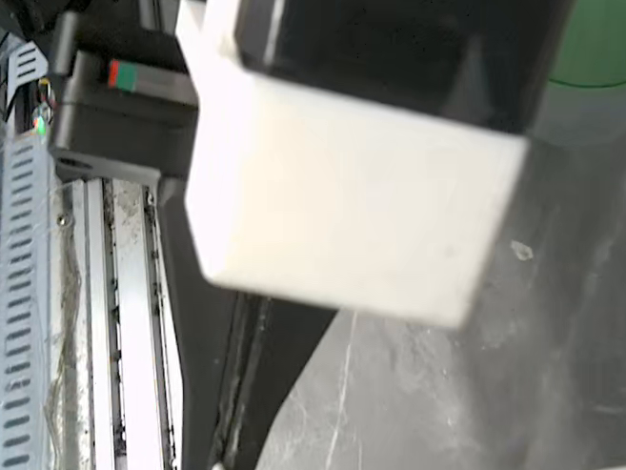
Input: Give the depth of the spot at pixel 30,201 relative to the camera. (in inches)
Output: 18.1 inches.
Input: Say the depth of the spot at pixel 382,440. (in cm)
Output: 34.8 centimeters.
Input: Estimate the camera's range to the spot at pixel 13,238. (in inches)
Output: 17.6 inches.
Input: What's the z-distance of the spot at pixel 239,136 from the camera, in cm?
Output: 5.7 centimeters.
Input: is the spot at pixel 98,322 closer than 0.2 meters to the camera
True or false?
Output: False.
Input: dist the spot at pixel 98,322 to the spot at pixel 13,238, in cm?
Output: 10.2 centimeters.
